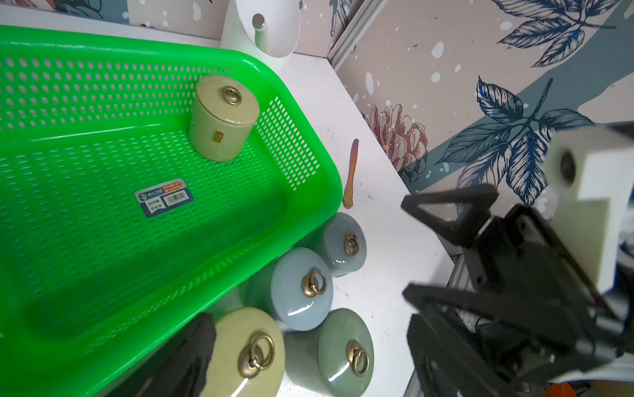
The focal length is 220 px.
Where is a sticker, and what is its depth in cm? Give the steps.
Location: (166, 196)
Opposite edges: (159, 184), (169, 210)
Span in the image = sqrt((169 - 159)^2 + (210 - 184)^2) = 28 px
Real span ≈ 3.5 cm
Depth = focal length * real span / span in the image = 220 * 3.5 / 28 = 27.5 cm
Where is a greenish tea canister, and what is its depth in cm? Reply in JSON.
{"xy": [329, 353], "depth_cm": 22.7}
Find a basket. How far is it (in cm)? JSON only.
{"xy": [109, 275], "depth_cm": 22.3}
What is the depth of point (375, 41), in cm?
69.1
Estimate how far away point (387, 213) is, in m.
0.552
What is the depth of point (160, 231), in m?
0.264
